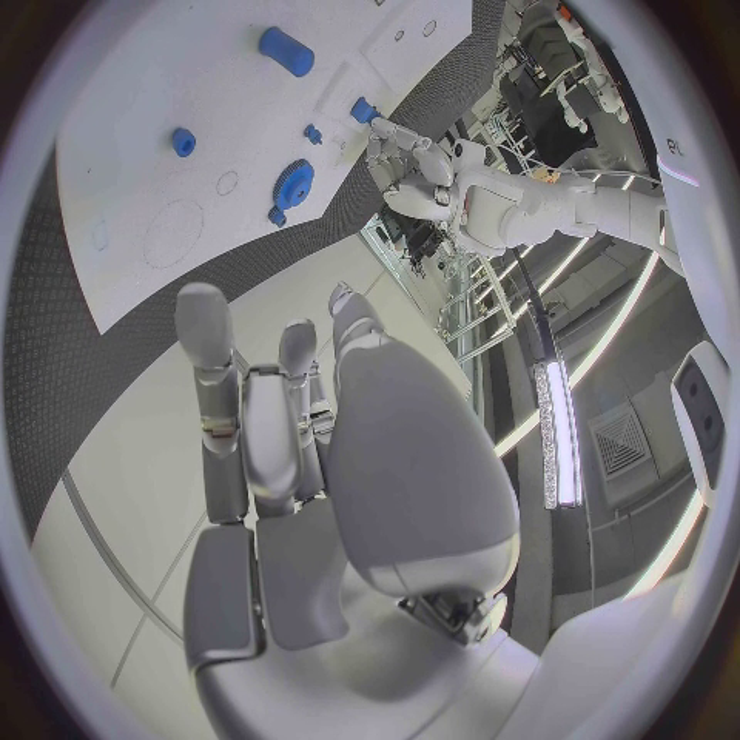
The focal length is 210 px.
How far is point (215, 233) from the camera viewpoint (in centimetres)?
18.2

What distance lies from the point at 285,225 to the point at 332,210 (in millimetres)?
161

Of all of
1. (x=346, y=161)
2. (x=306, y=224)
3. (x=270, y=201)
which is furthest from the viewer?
(x=306, y=224)

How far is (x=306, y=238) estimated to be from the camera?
0.427 metres

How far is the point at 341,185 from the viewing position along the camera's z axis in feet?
1.158

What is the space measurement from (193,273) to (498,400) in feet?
8.379

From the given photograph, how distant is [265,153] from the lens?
0.509ft

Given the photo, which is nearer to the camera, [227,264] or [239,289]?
[227,264]

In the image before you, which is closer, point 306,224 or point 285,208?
point 285,208

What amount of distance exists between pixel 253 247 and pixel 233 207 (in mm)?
103

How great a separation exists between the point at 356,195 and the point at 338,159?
0.691 feet

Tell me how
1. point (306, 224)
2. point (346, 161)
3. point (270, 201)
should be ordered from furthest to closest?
1. point (306, 224)
2. point (346, 161)
3. point (270, 201)

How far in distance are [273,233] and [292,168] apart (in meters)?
0.117

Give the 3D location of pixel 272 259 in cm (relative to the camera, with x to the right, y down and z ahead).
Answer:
(-18.0, -17.3, 36.6)

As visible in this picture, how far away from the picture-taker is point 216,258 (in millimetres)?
215

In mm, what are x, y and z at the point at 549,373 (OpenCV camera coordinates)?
(564, 11, 476)

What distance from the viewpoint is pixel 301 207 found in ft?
0.978

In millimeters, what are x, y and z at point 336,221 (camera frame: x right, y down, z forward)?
(-70, -316, 498)

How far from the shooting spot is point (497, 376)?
218.4cm

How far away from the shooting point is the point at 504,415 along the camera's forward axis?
187.8 centimetres

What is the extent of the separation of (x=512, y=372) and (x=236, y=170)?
2.639 metres

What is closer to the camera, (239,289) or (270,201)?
(270,201)

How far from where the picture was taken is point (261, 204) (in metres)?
0.214
